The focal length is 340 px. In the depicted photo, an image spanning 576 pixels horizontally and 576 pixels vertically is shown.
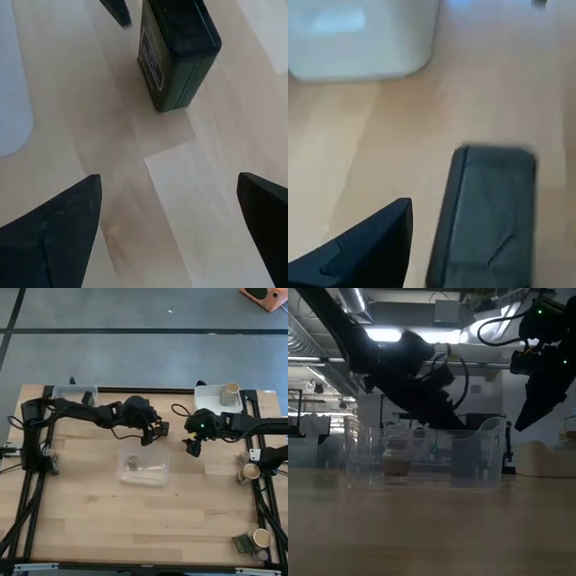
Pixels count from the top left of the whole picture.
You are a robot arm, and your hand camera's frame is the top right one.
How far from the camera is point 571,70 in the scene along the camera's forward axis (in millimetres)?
258

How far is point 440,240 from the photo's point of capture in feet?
0.362

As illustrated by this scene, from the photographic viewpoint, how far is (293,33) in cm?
26.0

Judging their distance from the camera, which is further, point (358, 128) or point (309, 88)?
point (309, 88)

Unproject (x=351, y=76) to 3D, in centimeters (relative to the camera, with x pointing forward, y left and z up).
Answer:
(29.0, 6.6, 5.6)

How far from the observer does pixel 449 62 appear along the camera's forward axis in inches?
11.29

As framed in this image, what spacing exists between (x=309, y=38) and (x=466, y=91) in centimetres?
12.3

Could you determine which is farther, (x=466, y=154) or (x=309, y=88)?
(x=309, y=88)

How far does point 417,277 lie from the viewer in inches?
7.11

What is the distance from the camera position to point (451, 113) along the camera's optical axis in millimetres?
251

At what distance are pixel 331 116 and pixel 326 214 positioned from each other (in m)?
0.086

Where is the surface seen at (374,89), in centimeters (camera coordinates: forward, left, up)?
(28.1, 4.6, 4.4)

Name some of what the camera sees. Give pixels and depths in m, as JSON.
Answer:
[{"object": "dark blocky spice tin", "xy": [484, 225], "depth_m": 0.110}]

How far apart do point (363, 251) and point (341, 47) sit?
0.225 metres

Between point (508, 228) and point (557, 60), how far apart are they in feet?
0.655

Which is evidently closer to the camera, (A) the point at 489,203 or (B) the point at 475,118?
(A) the point at 489,203

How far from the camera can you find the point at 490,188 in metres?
0.117

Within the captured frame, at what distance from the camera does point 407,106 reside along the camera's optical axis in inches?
10.35
